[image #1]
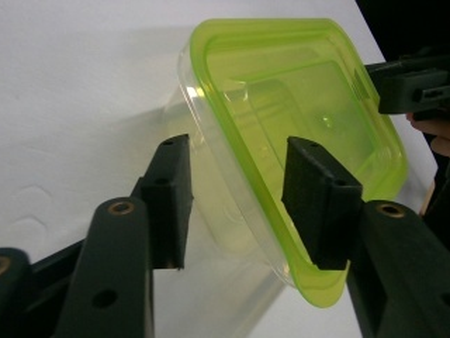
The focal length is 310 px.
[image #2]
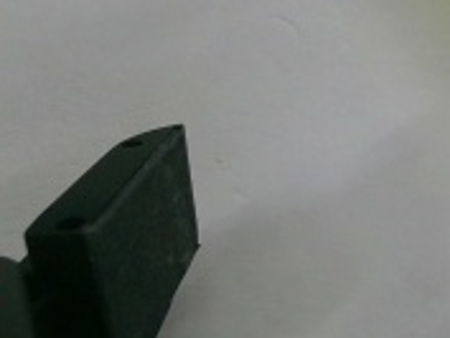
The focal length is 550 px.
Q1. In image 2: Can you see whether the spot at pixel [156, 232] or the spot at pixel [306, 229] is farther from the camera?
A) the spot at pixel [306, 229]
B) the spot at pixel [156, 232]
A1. A

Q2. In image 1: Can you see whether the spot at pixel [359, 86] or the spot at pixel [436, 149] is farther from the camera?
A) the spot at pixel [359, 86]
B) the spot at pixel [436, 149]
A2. B

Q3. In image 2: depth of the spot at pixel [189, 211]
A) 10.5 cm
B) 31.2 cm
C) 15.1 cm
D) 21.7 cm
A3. A

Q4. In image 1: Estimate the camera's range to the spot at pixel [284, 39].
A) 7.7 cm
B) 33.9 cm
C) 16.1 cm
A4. C

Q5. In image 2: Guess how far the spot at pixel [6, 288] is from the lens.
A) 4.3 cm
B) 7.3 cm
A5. B

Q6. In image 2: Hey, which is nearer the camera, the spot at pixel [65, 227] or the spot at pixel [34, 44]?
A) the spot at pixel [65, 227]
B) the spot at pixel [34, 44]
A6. A

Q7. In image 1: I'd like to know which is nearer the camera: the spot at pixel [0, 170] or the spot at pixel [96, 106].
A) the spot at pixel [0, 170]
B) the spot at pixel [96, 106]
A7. A

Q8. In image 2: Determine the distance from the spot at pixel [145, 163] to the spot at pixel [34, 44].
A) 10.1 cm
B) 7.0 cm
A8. B

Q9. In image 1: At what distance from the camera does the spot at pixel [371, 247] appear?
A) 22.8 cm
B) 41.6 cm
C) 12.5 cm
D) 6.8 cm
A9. D

